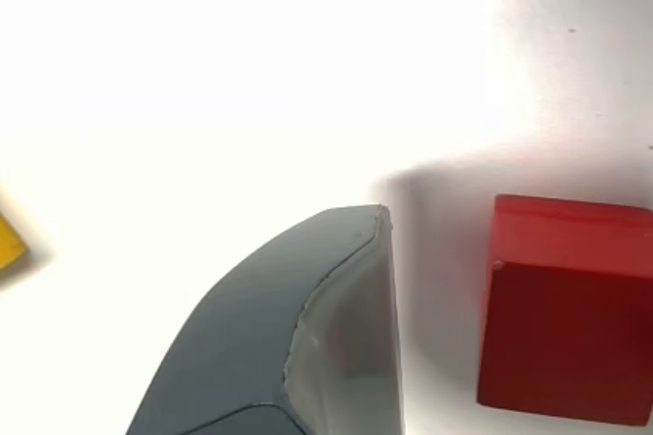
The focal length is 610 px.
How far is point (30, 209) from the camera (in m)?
0.191
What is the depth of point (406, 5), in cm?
14.3
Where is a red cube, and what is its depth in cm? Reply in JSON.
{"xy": [588, 282], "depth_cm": 12.3}
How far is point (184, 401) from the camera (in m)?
0.079
